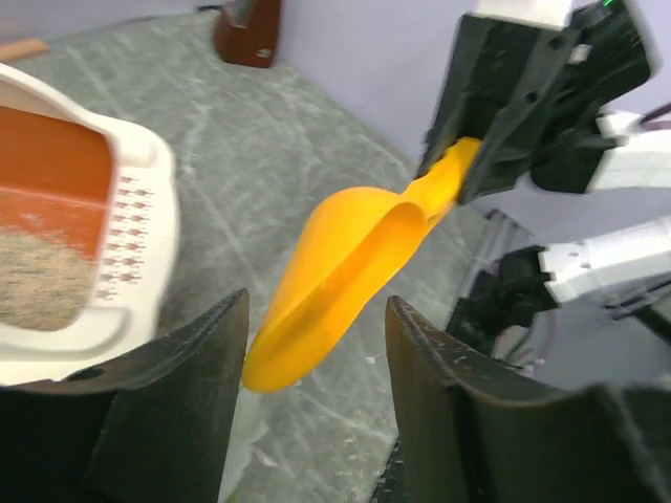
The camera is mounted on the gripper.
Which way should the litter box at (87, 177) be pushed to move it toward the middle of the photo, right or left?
Right.
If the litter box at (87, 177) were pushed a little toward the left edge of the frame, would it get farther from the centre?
Yes.
